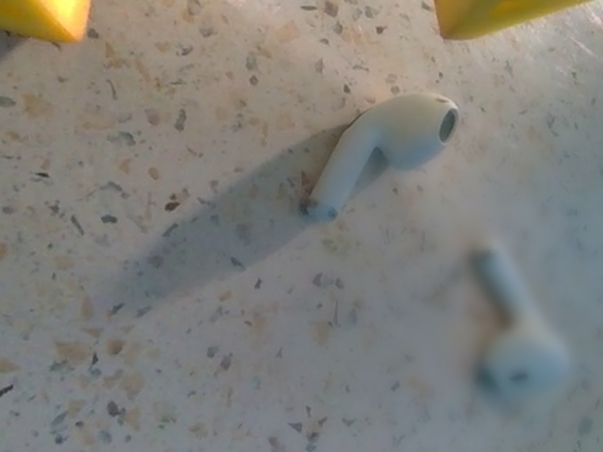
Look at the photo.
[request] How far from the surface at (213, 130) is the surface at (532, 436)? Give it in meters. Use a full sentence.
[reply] The estimated distance from the surface at (213, 130) to the surface at (532, 436) is 0.099 meters.
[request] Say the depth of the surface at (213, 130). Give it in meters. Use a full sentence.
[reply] The camera sees the surface at (213, 130) at a depth of 0.102 meters.
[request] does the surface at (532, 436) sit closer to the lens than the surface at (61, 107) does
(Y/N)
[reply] N
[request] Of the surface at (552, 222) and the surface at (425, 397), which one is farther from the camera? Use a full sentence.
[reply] Of the surface at (425, 397) and the surface at (552, 222), the one with the larger depth is the surface at (552, 222).
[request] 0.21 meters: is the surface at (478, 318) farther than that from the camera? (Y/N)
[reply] N
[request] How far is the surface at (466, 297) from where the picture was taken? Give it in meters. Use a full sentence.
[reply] From the lens, the surface at (466, 297) is about 0.128 meters away.
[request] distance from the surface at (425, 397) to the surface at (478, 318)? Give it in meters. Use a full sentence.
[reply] The 3D distance between the surface at (425, 397) and the surface at (478, 318) comes to 0.021 meters.
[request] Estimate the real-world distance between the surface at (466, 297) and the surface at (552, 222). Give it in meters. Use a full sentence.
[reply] As the crow flies, the surface at (466, 297) to the surface at (552, 222) is 0.032 meters.
